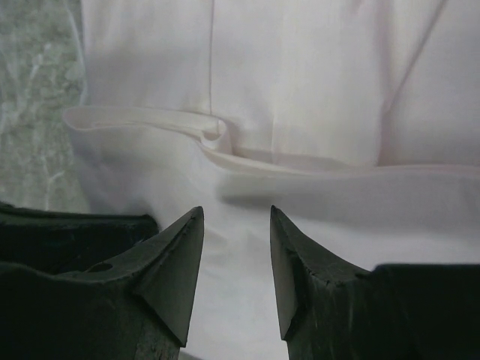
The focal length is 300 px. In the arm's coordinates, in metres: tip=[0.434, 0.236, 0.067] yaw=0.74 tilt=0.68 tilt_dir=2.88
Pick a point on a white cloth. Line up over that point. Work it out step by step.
White cloth: pixel (279, 100)
Spot straight below the gripper: (251, 200)
Offset right in the image: about 0.009 m
Offset up in the image: about 0.054 m
Image right, in the arm's axes = (cos(yaw), sin(yaw)) = (cos(0.74), sin(0.74)) = (0.738, 0.674)
Image up, in the arm's axes = (-sin(yaw), cos(yaw)) = (-0.674, 0.738)
Move = offset right * image right + offset up * image up = 0.009 * (0.738, 0.674) + 0.054 * (-0.674, 0.738) = (-0.030, 0.046) m
Target = tip + move = (0.434, 0.236) + (-0.030, 0.046) = (0.404, 0.282) m
Distance to move = sqrt((-0.030)^2 + 0.046^2) = 0.055 m
Lined up to begin with (within 0.02 m)? 0.055 >= 0.02, so no
